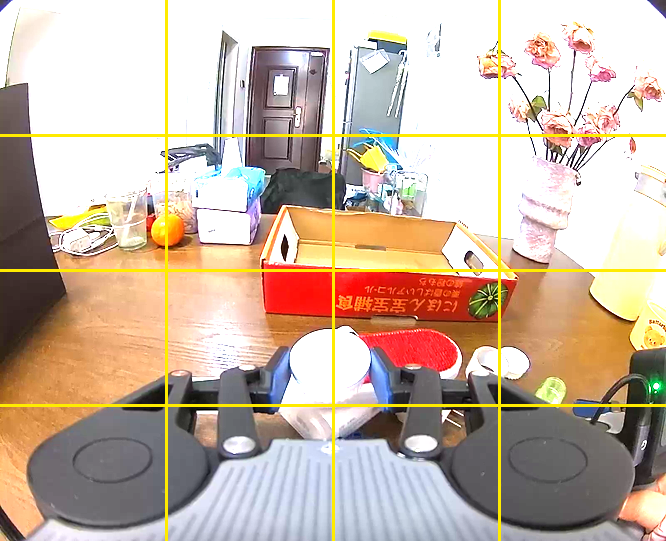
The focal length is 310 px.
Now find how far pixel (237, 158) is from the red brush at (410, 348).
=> 48.8 cm.
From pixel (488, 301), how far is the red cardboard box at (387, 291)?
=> 14.3 cm.
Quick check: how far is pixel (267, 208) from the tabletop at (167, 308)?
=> 148.3 cm.
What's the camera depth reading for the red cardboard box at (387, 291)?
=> 36.0 cm.
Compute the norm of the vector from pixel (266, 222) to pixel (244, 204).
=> 15.8 cm.
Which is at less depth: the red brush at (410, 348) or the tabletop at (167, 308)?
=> The red brush.
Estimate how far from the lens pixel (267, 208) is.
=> 176.6 cm.
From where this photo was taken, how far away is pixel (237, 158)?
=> 54.5 cm.
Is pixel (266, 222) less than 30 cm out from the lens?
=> Nope.
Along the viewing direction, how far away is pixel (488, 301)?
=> 37.4 cm.
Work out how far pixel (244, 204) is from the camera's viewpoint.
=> 50.3 cm.
